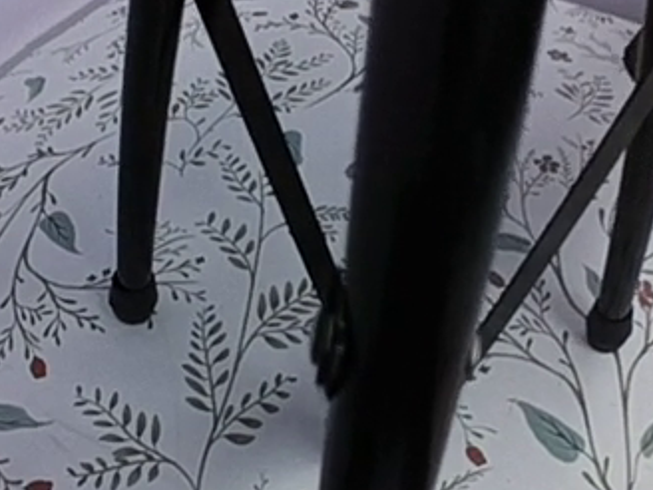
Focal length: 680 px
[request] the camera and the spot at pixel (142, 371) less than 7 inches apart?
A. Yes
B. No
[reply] B. No
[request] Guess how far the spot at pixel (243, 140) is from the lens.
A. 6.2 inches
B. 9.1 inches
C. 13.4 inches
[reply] C. 13.4 inches
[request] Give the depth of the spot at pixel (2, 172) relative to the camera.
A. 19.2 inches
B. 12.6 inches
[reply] B. 12.6 inches
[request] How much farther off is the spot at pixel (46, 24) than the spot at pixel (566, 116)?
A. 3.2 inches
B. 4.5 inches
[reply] A. 3.2 inches
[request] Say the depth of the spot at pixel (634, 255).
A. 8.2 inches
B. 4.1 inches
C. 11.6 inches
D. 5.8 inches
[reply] A. 8.2 inches
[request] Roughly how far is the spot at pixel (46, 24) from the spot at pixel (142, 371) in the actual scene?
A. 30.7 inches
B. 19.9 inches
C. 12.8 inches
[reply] C. 12.8 inches
